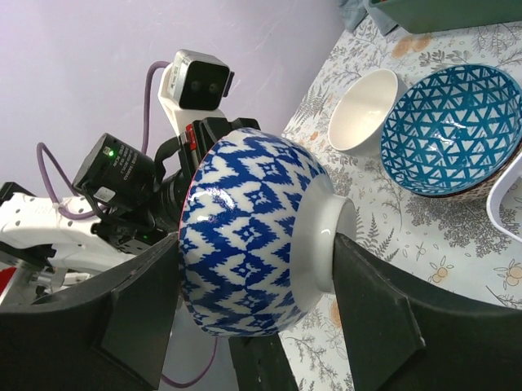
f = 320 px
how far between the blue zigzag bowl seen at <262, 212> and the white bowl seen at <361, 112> 38 cm
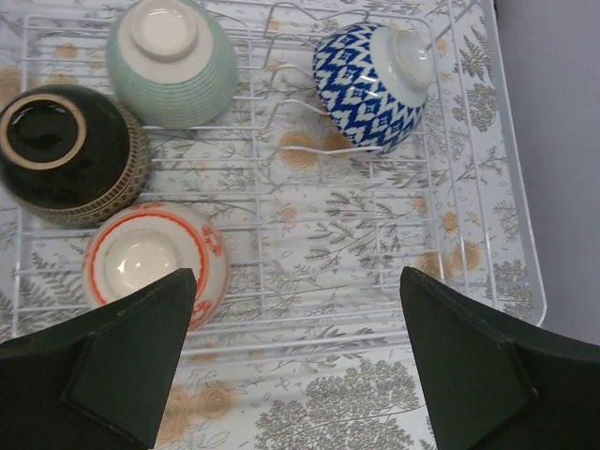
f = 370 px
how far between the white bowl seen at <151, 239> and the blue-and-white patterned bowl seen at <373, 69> 20 cm
